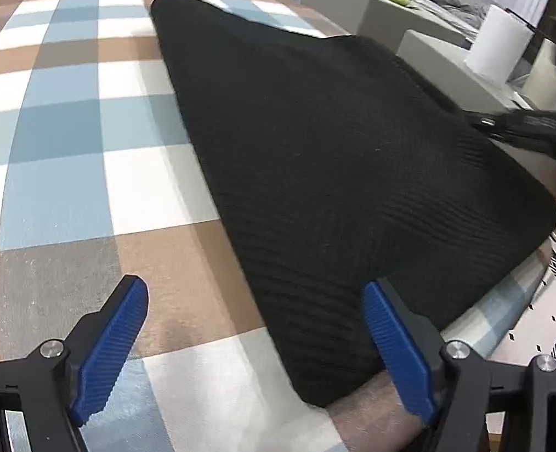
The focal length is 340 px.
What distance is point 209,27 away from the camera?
12.68 inches

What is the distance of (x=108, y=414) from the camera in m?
0.109

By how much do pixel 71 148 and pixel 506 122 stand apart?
43.0 centimetres

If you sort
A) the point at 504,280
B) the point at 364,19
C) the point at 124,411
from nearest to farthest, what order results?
the point at 124,411 < the point at 504,280 < the point at 364,19

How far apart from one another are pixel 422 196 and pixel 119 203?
7.95 inches

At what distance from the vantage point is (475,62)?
515 mm

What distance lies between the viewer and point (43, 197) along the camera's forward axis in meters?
0.161

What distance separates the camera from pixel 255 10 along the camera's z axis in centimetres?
50.1

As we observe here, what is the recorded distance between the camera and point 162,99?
0.253 m

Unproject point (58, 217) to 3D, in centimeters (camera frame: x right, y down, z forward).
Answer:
(-11.9, -0.2, 15.7)

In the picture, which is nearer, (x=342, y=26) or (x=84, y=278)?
(x=84, y=278)

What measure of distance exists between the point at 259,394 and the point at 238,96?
0.209 m

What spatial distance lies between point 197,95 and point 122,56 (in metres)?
0.121

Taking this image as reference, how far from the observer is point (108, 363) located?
7.9 cm

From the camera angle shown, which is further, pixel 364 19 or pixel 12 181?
pixel 364 19

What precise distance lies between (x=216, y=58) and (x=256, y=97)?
0.235 feet

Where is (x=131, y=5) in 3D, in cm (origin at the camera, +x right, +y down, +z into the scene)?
(-21.5, -32.5, 39.0)

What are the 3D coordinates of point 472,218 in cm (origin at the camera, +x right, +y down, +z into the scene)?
(15.1, -0.2, 23.1)

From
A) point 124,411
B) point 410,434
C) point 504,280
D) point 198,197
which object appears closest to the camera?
point 124,411

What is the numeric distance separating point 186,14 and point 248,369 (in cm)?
37.5

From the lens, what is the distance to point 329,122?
0.836ft

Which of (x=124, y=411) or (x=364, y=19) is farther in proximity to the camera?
(x=364, y=19)

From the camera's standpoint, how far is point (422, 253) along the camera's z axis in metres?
0.195
